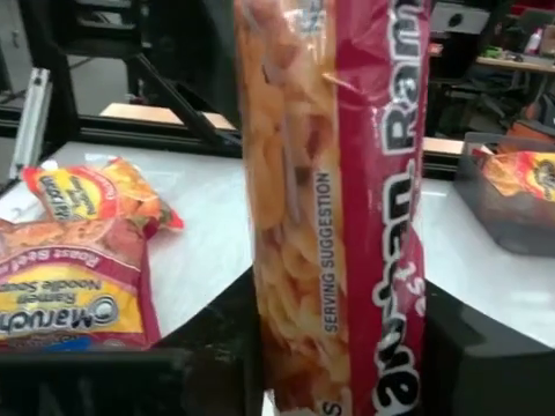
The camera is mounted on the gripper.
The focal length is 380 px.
Input: Depth comparison between the spot at pixel x=544, y=183 and the spot at pixel x=339, y=139: which is farther?
Output: The spot at pixel x=544, y=183
Input: Measure how far the spot at pixel x=306, y=371 and the spot at pixel x=163, y=188 are from each other.
Output: Roughly 43.0 centimeters
Input: Please tell me whether the spot at pixel x=163, y=188 or the spot at pixel x=306, y=371 is farther from the camera.
Output: The spot at pixel x=163, y=188
Input: Please compute the straight-line distance between the spot at pixel x=175, y=326 and the spot at pixel x=544, y=183.
Output: Roughly 50.3 centimeters
Input: Estimate the true distance between the spot at pixel x=534, y=126 and the spot at pixel x=339, y=139.
Output: Roughly 276.4 centimeters
